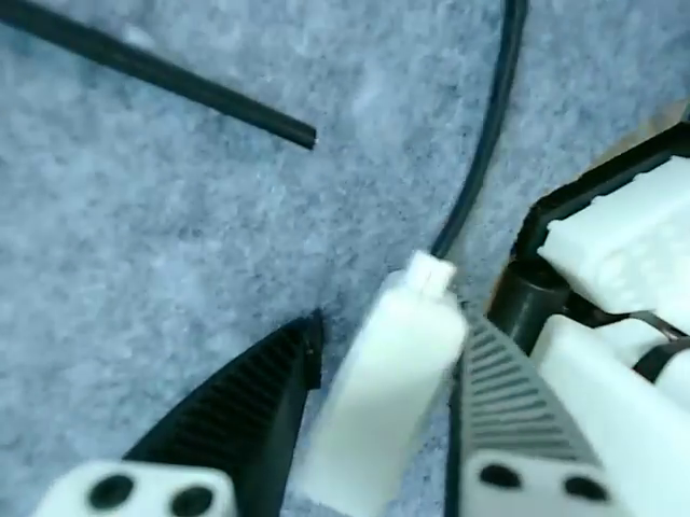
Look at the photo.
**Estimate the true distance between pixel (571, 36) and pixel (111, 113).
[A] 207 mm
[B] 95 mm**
[B] 95 mm

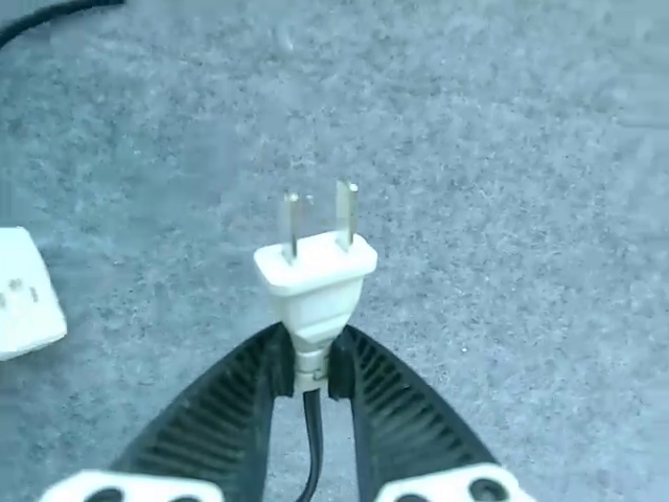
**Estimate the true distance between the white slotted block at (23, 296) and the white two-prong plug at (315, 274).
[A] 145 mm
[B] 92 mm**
[A] 145 mm

